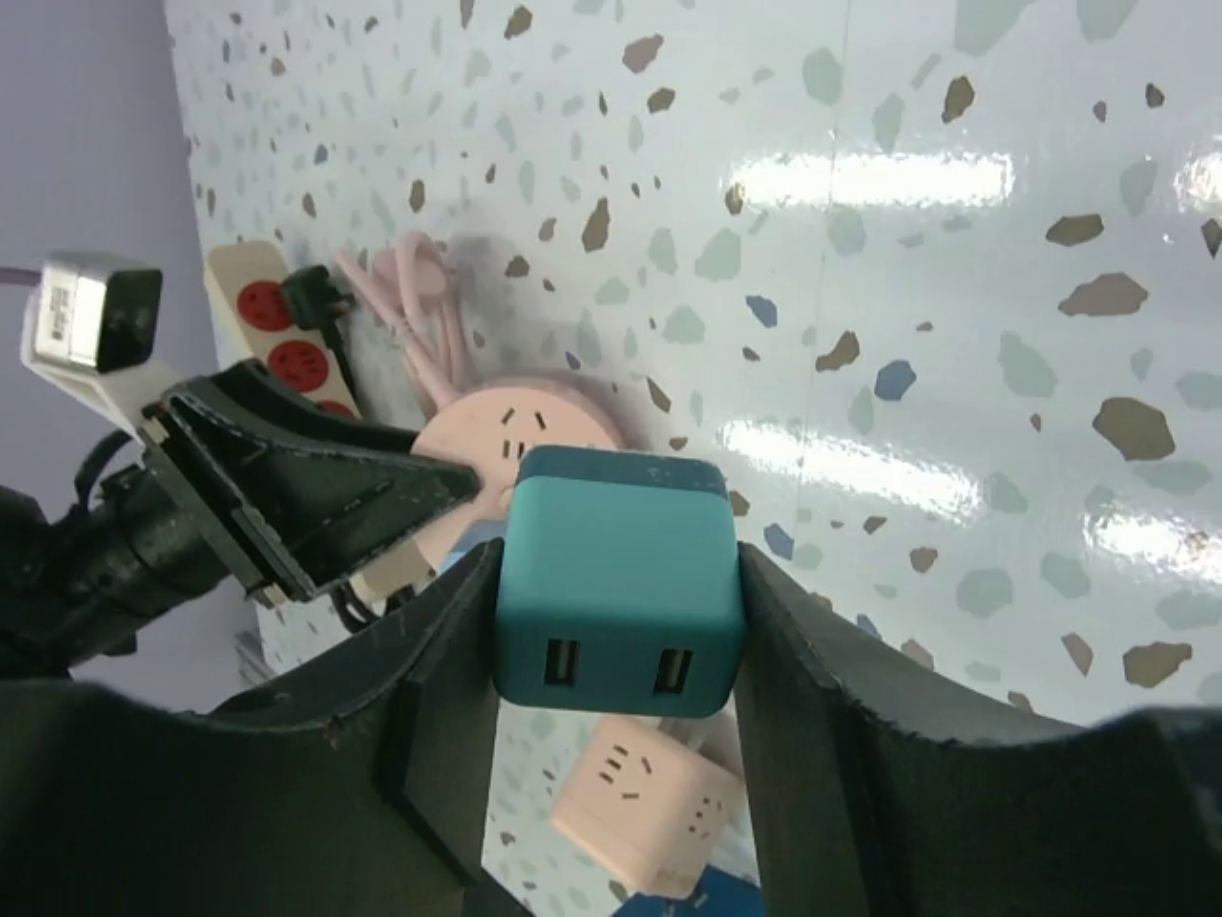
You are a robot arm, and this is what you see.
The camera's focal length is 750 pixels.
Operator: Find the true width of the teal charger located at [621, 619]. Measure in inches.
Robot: The teal charger located at [621, 619] is approximately 1.5 in in width.
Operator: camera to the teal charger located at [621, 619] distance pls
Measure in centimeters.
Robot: The distance between the lens and the teal charger located at [621, 619] is 11.5 cm.
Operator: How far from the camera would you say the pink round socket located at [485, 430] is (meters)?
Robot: The distance between the lens and the pink round socket located at [485, 430] is 0.318 m.
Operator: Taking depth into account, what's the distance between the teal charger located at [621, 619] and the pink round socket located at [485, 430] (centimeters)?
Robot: The actual distance between the teal charger located at [621, 619] and the pink round socket located at [485, 430] is close to 21.6 cm.
